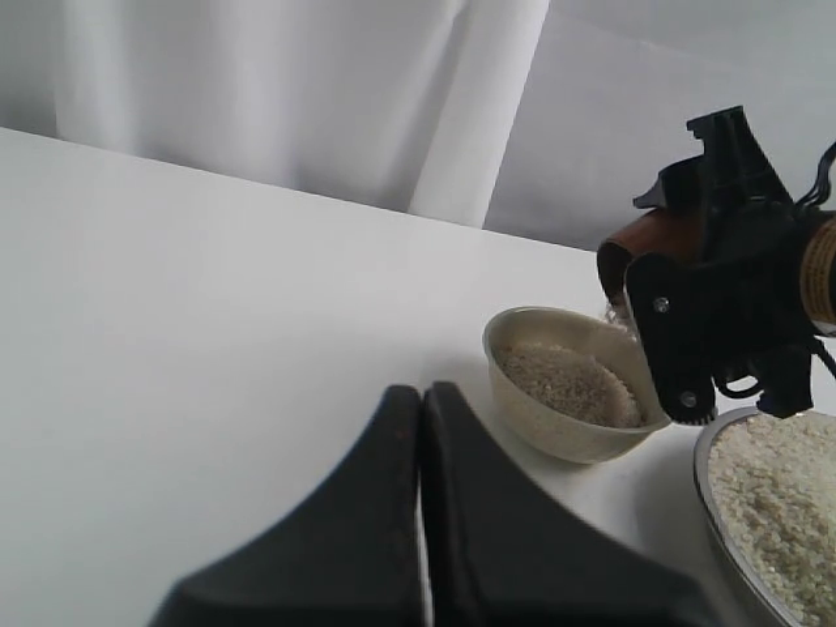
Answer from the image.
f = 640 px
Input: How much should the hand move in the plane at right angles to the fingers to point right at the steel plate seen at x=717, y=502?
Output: 6.2 inches right; 6.2 inches down
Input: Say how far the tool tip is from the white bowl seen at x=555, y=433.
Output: 10.5 inches
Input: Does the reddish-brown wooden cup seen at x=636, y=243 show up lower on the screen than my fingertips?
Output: no
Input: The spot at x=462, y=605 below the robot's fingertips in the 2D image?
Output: yes
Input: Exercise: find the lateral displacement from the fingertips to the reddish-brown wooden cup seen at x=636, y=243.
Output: 4.3 inches right
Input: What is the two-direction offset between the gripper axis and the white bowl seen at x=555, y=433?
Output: 3.1 inches right; 5.4 inches down
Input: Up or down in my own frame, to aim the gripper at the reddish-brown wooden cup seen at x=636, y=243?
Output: down
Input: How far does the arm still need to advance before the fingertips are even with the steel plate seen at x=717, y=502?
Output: 7.1 inches
